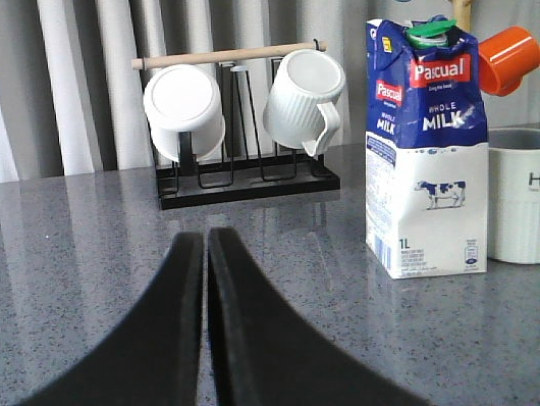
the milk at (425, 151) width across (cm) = 9.8
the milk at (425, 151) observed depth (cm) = 36.8
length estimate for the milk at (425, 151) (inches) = 7.1
